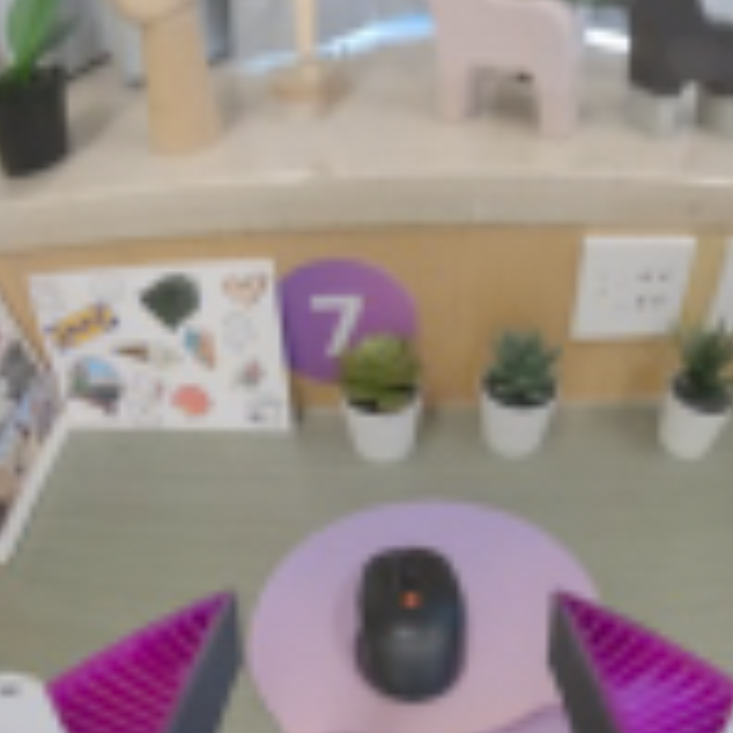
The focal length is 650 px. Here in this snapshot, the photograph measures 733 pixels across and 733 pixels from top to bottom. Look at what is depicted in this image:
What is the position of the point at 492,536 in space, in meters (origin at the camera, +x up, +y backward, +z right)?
(-0.121, -0.444, 0.089)

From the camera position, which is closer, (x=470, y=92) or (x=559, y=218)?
(x=559, y=218)

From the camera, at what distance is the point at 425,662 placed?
1.126ft

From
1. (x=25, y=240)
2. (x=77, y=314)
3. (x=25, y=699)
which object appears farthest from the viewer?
(x=77, y=314)

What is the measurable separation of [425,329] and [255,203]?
16.3 centimetres

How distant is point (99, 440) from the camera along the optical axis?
1.767 ft

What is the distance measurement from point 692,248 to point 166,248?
1.286ft

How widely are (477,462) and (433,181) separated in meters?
0.220

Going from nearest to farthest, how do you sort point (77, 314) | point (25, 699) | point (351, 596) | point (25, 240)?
point (25, 699), point (351, 596), point (25, 240), point (77, 314)

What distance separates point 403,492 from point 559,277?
0.652ft

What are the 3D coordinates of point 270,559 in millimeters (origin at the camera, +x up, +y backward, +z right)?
(-137, -444, -69)

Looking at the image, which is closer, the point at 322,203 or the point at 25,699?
the point at 25,699

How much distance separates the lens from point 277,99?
1.821 feet

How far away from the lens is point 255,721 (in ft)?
1.151

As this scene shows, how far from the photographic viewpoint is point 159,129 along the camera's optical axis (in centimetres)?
45.8

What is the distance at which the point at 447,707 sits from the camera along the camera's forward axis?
34.9 centimetres

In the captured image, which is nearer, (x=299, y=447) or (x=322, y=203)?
(x=322, y=203)

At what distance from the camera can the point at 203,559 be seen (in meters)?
0.446

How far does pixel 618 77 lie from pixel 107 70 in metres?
0.645

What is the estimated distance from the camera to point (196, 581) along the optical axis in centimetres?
43.1

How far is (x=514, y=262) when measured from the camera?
459 mm

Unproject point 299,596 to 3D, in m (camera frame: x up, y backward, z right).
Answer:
(-0.154, -0.416, -0.045)

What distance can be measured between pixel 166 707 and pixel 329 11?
75.4 cm
